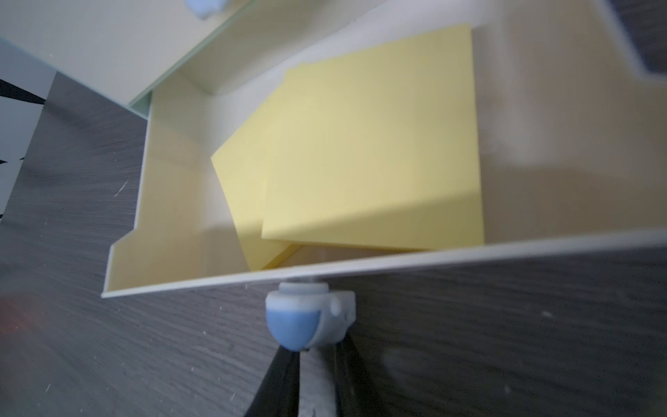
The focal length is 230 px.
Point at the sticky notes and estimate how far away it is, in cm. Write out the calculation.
Position in the image: (372, 144)
Edge pixels: (352, 53), (364, 246)
Apparent size = √((364 - 352)² + (246 - 53)²) = 193 px
Actual size ≈ 6.9 cm
Distance from the camera = focal length · actual size / apparent size = 230 · 6.9 / 193 = 8.2 cm
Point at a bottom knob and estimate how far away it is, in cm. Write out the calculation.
Position in the image: (299, 317)
Edge pixels: (265, 317), (356, 317)
Apparent size = 356 - 265 = 91 px
Actual size ≈ 2.9 cm
Distance from the camera = focal length · actual size / apparent size = 230 · 2.9 / 91 = 7.3 cm
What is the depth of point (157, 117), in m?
0.126
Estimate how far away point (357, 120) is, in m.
0.087
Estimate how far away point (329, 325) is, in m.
0.069
